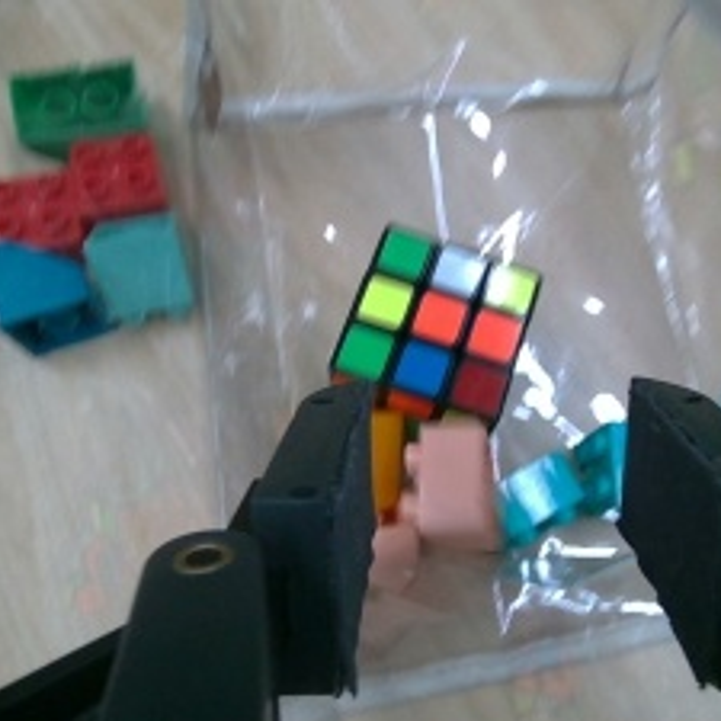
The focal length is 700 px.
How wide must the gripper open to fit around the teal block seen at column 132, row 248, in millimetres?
Roughly 33mm.
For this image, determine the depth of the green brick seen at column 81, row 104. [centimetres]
Maybe 27.2cm.
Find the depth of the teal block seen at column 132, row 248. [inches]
Approximately 9.8in.
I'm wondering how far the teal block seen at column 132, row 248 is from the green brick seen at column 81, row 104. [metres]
roughly 0.073m
